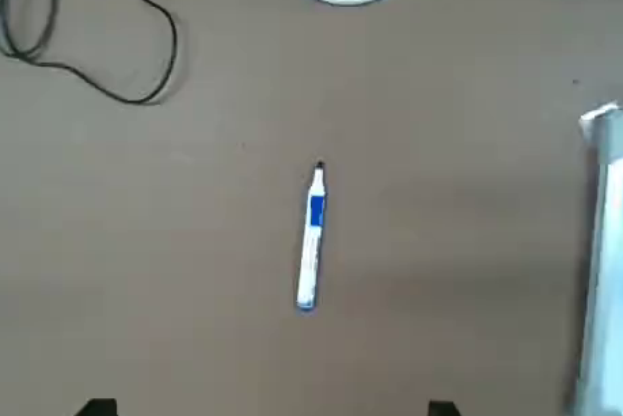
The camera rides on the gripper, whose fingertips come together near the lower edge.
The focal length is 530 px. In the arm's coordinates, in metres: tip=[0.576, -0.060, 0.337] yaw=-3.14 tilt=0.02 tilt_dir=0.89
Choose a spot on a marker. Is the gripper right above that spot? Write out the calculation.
Marker: pixel (315, 216)
Going straight down, the gripper lands at: (304, 242)
Error right in the picture ≈ 0.010 m
Error up in the picture ≈ 0.023 m
Picture right, in the arm's axes = (cos(yaw), sin(yaw)) = (cos(-3.14), sin(-3.14)) = (-1.000, -0.002)
Picture up, in the arm's axes = (-sin(yaw), cos(yaw)) = (0.002, -1.000)
Move = error right × picture right + error up × picture up = 0.010 × (-1.000, -0.002) + 0.023 × (0.002, -1.000) = (-0.010, -0.023) m
Target = tip + move = (0.576, -0.060) + (-0.010, -0.023) = (0.566, -0.083) m
Length of the move = √((-0.010)² + (-0.023)²) = 0.025 m
Lined up (within 0.02 m)? 0.025 ≥ 0.02, so no
